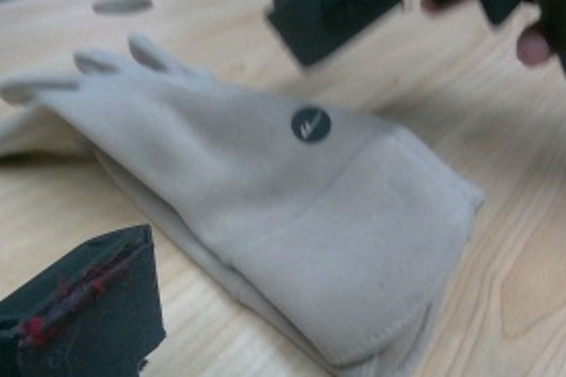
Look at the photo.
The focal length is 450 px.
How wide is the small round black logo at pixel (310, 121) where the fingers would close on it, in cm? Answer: 1.5
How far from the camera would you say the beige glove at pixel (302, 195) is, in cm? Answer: 16.8
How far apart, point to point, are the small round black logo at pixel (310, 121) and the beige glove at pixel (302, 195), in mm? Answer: 28
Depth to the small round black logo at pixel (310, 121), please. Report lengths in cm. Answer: 16.9
